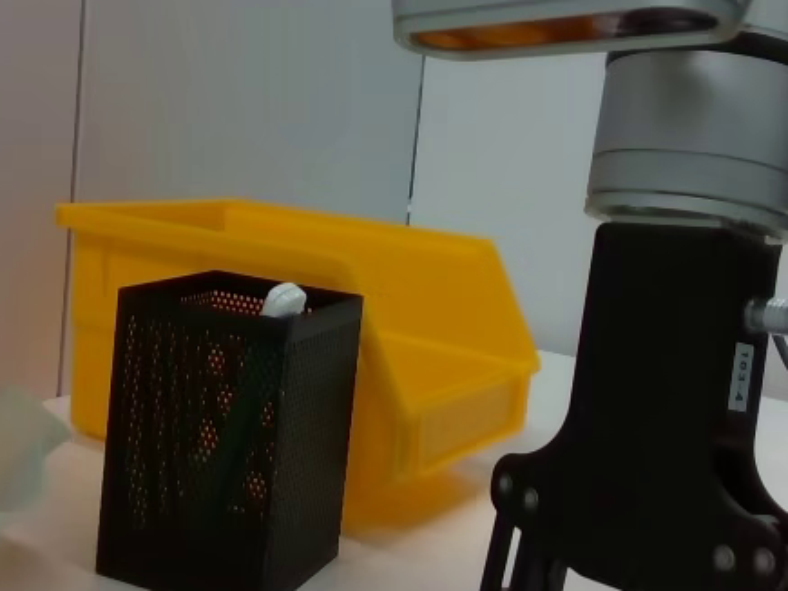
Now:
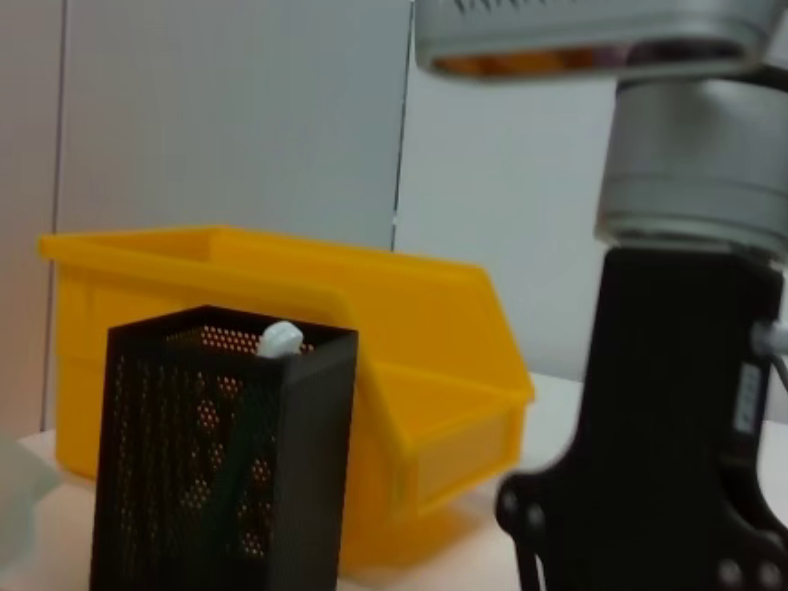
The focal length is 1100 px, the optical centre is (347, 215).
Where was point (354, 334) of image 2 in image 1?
[358, 299]
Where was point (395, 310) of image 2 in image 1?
[403, 281]
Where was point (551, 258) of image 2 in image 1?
[563, 237]
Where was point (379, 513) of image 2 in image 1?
[381, 474]
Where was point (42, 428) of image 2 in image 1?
[58, 394]
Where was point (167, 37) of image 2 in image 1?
[184, 10]
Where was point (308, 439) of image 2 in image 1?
[311, 398]
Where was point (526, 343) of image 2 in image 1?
[537, 321]
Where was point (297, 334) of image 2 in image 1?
[301, 294]
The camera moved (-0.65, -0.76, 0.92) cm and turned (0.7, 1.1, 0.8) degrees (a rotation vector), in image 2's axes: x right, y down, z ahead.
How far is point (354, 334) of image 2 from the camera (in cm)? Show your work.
Same point in image 1: (358, 299)
Lens distortion: small
Without the rotation = (358, 299) rotated by (-0.7, -1.1, -0.8) degrees = (338, 313)
Shift in y = 313 - 334 = -21 px
Pixels from centre = 313 - 215 = 98 px
Depth = (focal length * move down - pixels from centre * move ahead) / shift = (1100 * (-0.76) - 98 * 0.92) / (-21) = (-836 - 90.16) / (-21) = -926.16 / (-21) = 44.1 cm
